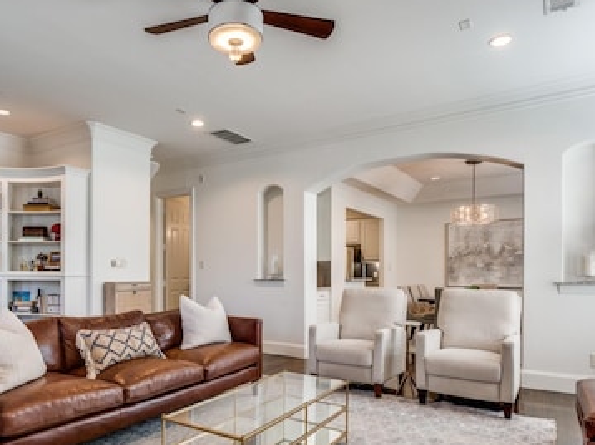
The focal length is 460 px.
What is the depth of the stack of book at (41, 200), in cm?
540.8
